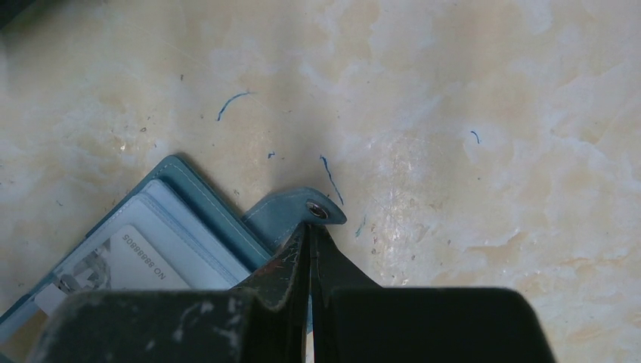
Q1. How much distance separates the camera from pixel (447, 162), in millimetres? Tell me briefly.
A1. It's roughly 146 millimeters from the lens.

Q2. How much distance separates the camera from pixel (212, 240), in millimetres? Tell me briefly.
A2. It's roughly 144 millimeters from the lens.

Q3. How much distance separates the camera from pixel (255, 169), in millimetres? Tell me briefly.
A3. It's roughly 146 millimeters from the lens.

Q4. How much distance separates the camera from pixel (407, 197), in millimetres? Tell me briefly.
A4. It's roughly 150 millimeters from the lens.

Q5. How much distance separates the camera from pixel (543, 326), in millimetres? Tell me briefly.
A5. It's roughly 164 millimeters from the lens.

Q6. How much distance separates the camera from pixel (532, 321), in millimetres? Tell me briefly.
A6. It's roughly 32 millimeters from the lens.

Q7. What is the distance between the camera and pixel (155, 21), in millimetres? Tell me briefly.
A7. Approximately 133 millimeters.

